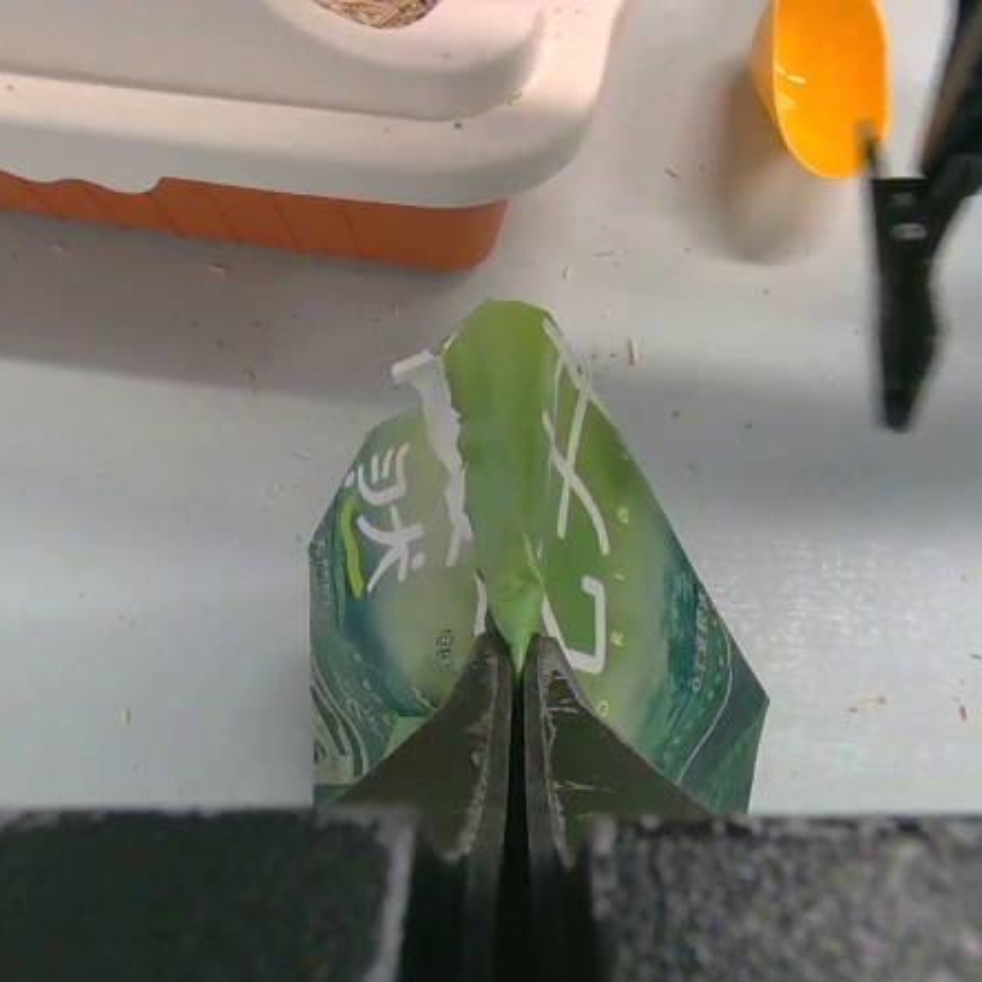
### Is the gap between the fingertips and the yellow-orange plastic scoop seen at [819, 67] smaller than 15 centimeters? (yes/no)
No

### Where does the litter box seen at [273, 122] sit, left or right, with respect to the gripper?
Left

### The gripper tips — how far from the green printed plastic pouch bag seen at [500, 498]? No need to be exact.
1 inch

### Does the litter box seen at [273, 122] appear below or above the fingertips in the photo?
Above

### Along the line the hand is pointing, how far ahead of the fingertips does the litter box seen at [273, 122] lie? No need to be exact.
8 inches

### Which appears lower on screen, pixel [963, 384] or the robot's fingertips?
The robot's fingertips

